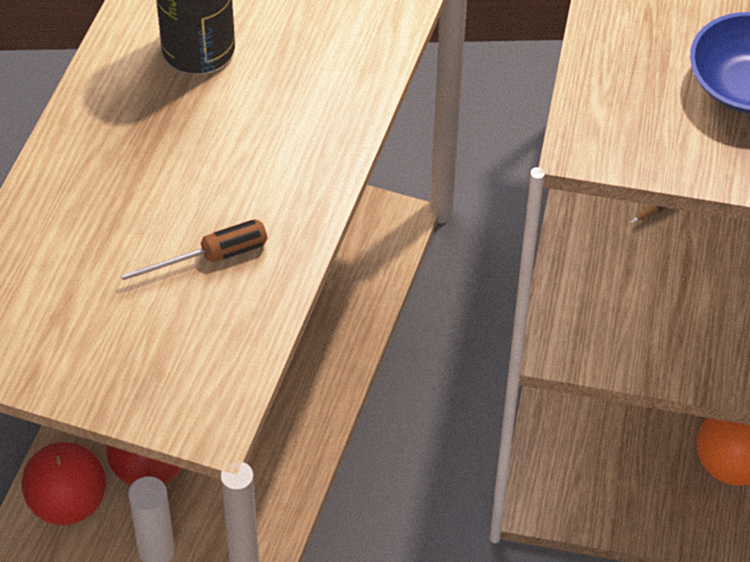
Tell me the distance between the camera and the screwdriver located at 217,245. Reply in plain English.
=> Relative to the camera, the screwdriver located at 217,245 sits at a depth of 1.42 meters.
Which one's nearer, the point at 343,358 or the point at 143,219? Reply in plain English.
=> Measured from the camera, the closer of the point at 343,358 and the point at 143,219 is the point at 143,219.
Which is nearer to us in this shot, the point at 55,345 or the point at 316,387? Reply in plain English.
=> Looking at the point at 55,345 and the point at 316,387, the camera sits closer to the point at 55,345.
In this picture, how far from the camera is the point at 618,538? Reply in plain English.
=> The point at 618,538 sits 1.64 meters from the camera.
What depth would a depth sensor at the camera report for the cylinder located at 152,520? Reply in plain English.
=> The depth of the cylinder located at 152,520 is 1.57 meters.
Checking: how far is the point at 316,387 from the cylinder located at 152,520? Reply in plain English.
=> As the crow flies, the point at 316,387 to the cylinder located at 152,520 is 0.21 meters.
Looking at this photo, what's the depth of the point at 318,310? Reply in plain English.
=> Measured from the camera, the point at 318,310 is 1.76 meters away.
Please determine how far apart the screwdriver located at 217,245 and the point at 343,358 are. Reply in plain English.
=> The straight-line distance between the screwdriver located at 217,245 and the point at 343,358 is 0.34 meters.
